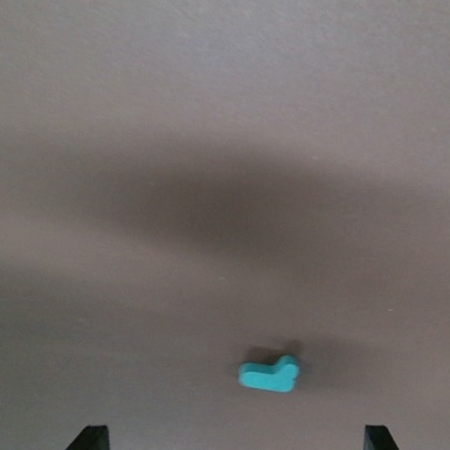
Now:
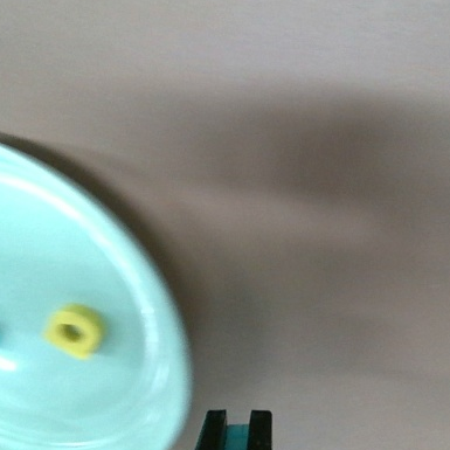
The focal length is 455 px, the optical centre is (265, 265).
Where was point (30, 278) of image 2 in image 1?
out of view
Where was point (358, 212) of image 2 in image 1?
[63, 93]
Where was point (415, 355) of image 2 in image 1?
[142, 268]
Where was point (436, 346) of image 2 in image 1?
[162, 257]
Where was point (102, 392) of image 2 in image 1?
out of view
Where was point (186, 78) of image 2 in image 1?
out of view
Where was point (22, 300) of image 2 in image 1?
out of view
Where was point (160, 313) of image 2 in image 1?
out of view
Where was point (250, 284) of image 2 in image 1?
out of view
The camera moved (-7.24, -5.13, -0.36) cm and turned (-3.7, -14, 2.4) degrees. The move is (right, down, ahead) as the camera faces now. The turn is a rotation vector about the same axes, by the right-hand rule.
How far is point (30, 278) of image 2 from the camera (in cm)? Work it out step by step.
In image 1: out of view, so can't triangulate
Depth by eye ~ 21.5 cm
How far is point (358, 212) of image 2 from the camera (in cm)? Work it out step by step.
In image 1: (63, 93)
Lens distortion: small
Corrected for the turn = (63, 93) rotated by (3.7, 14, -2.4) degrees = (175, 79)
Disparity in x = 175 - 358 = -183 px
Pixels from centre = 175 - 265 = -90 px
Depth = (focal length * move right - pixels from centre * move ahead) / disparity = (455 * (-7.24) - (-90) * (-0.36)) / (-183) = (-3294.2 - 32.4) / (-183) = -3326.6 / (-183) = 18.2 cm
